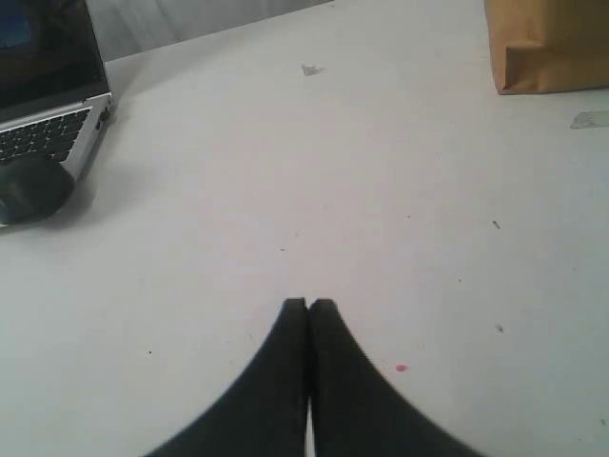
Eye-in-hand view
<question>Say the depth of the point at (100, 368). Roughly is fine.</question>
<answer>I'd say 9 inches.</answer>
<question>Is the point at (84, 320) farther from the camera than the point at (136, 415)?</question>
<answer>yep</answer>
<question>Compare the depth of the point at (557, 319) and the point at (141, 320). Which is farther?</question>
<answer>The point at (141, 320) sits farther back.</answer>
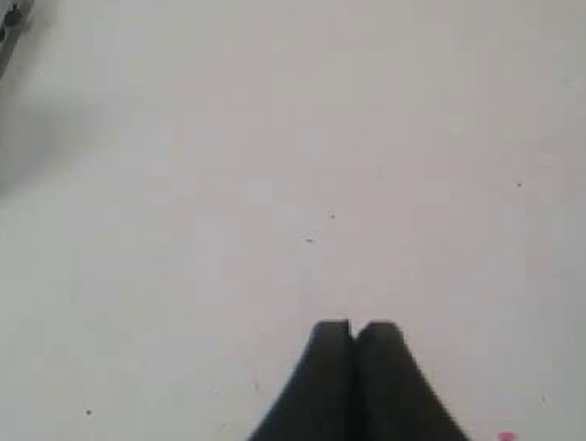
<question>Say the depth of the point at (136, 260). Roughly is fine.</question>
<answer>I'd say 12 inches.</answer>
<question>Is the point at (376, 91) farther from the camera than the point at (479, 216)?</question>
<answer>yep</answer>
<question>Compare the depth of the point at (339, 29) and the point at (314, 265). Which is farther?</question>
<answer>The point at (339, 29) sits farther back.</answer>
